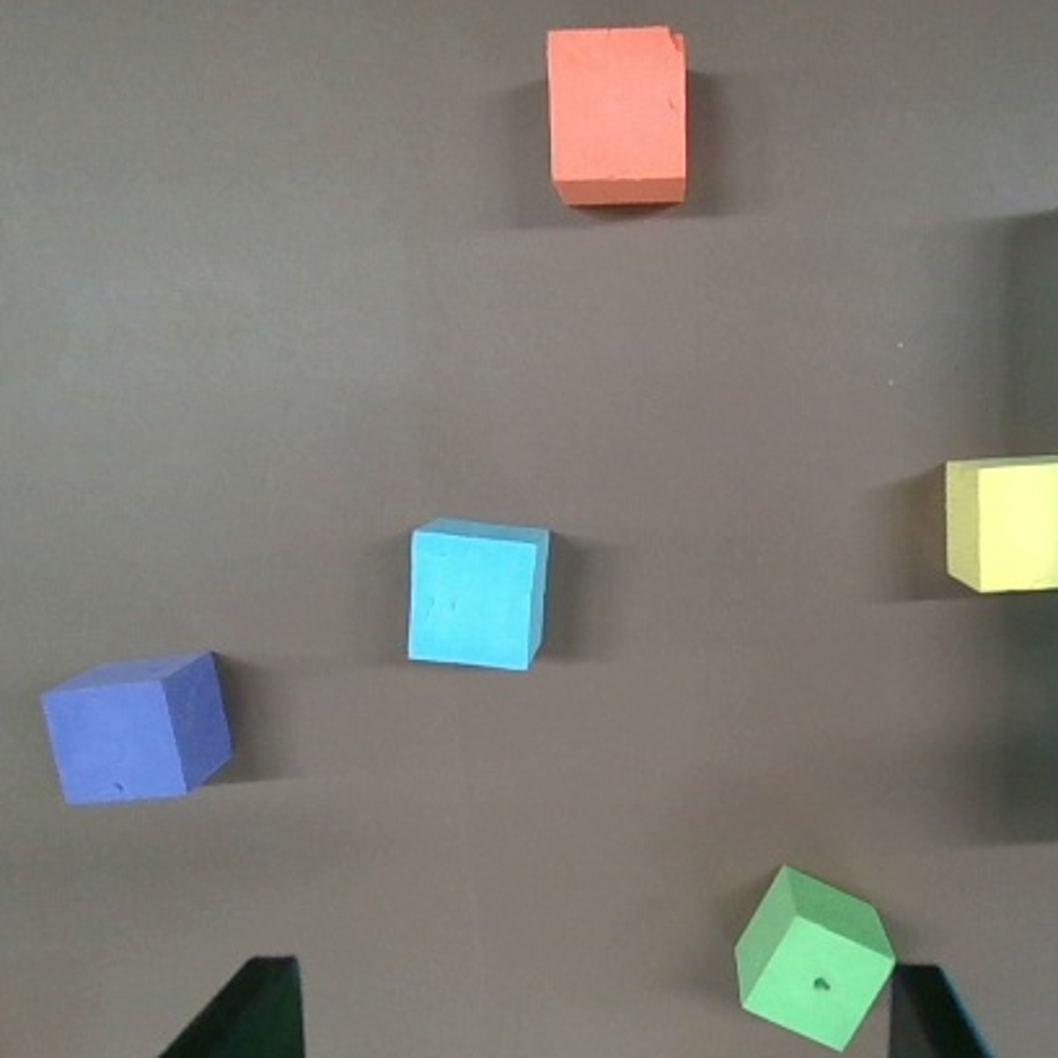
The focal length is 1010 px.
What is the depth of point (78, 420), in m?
0.518
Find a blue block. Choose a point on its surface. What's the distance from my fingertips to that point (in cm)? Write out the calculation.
Where the fingertips would meet: pixel (605, 986), depth ~ 16.4 cm
Blue block: pixel (138, 728), depth ~ 49.2 cm
Forward = object depth - fingertip depth = 49.2 - 16.4 = 32.8 cm
Right of the fingertips ~ -25.3 cm
Down from the fingertips ~ -0.7 cm
Total distance = sqrt(forward**2 + right**2 + down**2) = sqrt(32.8**2 + (-25.3)**2 + (-0.7)**2) = 41.4 cm
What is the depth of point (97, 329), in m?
0.509
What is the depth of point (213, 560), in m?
0.534
